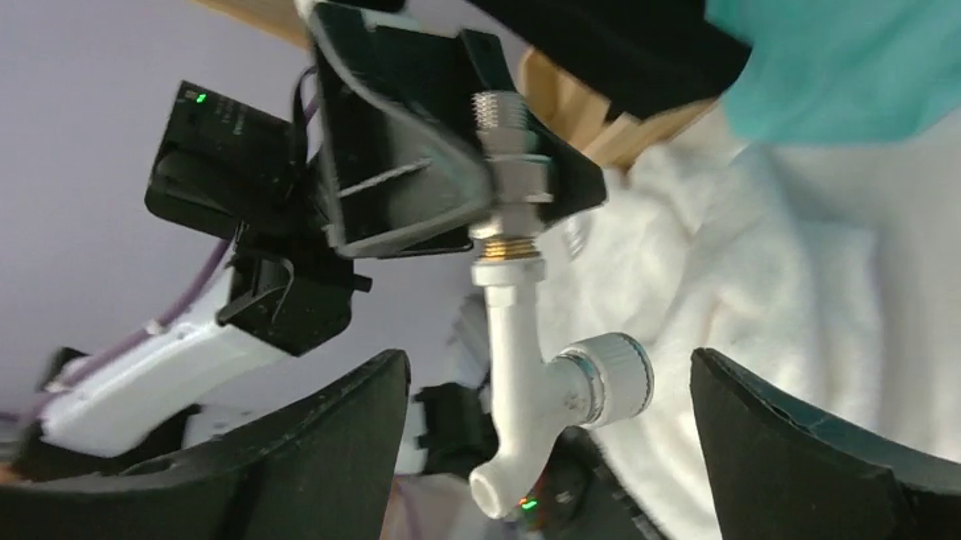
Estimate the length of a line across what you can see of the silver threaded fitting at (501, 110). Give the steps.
True size ≈ 2.1 cm
Endpoints: (475, 110), (528, 110)
Size in the image = 528 − 475 = 53 px
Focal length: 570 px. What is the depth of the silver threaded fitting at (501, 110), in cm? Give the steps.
Distance = focal length × true size / size in the image = 570 × 2.1 / 53 = 22.6 cm
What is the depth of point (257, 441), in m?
0.086
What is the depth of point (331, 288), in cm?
33.6
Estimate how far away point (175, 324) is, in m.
0.363
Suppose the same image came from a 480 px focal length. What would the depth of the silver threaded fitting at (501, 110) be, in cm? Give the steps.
Distance = focal length × true size / size in the image = 480 × 2.1 / 53 = 19.0 cm
